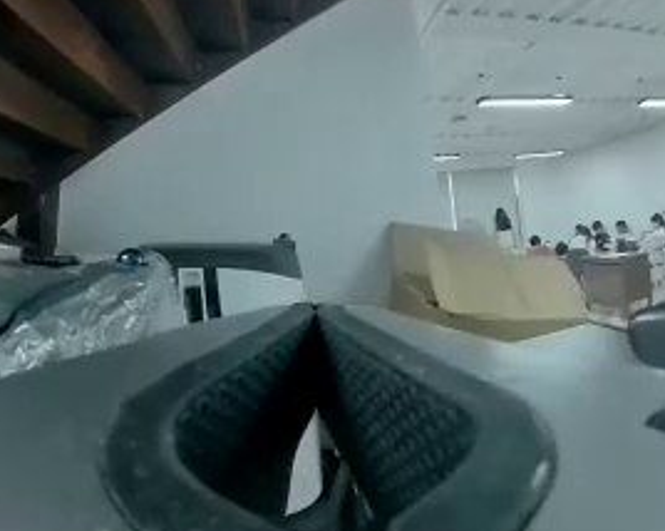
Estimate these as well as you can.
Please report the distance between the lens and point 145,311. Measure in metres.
0.421
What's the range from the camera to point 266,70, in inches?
57.2
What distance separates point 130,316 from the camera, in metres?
0.387
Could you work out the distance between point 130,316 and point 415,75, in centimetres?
165.5
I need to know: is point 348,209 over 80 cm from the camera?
Yes.
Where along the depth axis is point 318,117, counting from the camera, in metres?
1.539
